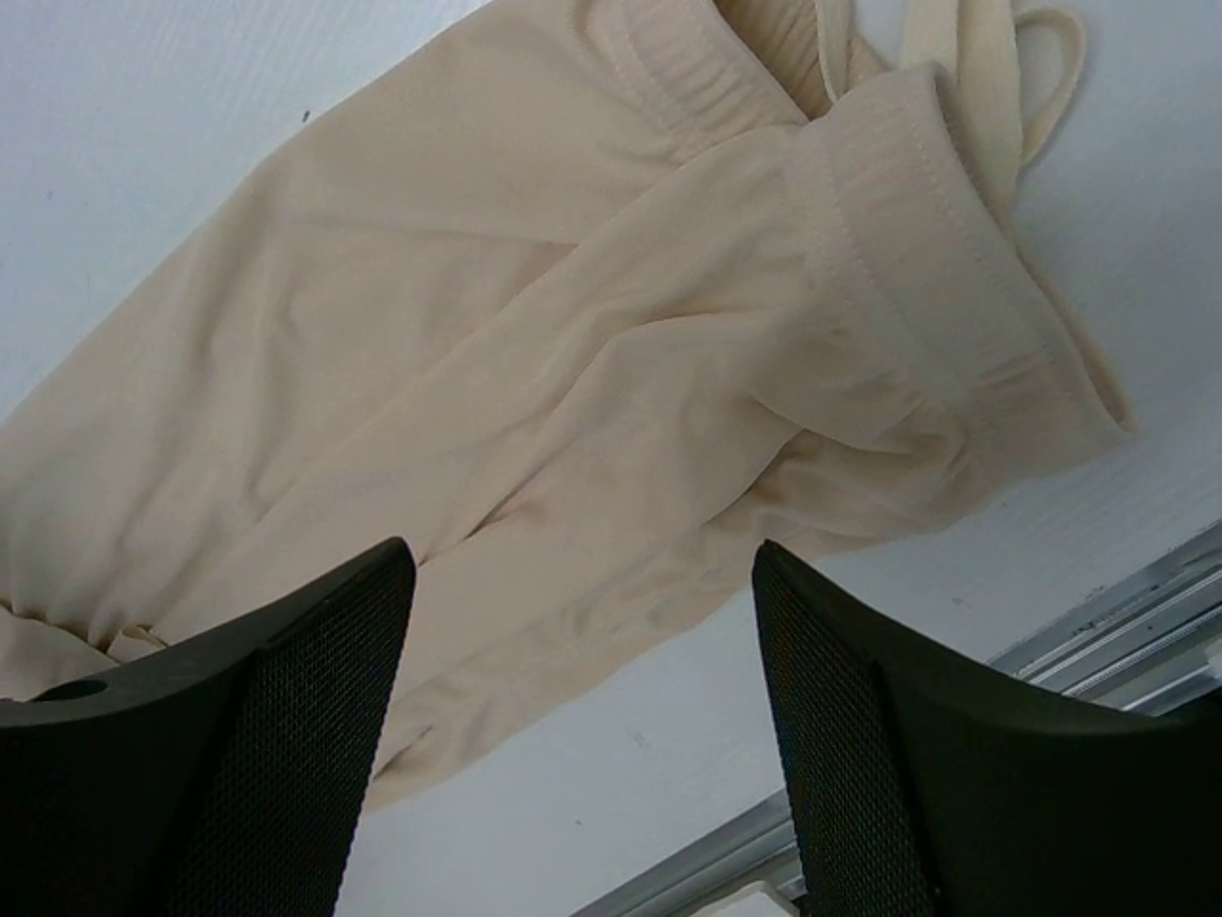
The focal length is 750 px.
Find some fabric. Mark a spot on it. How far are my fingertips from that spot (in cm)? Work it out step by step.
Where the fingertips would meet: at (579, 553), depth ≈ 14.9 cm
Fabric: at (583, 319), depth ≈ 23.9 cm
Ahead = object depth - fingertip depth = 23.9 - 14.9 = 9.0 cm
Right of the fingertips ≈ -0.3 cm
Down from the fingertips ≈ -6.4 cm
Distance = √(ahead² + right² + down²) = √(9.0² + (-0.3)² + (-6.4)²) = 11.0 cm
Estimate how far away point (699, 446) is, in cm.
23.7
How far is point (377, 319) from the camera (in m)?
0.265
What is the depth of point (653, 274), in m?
0.227
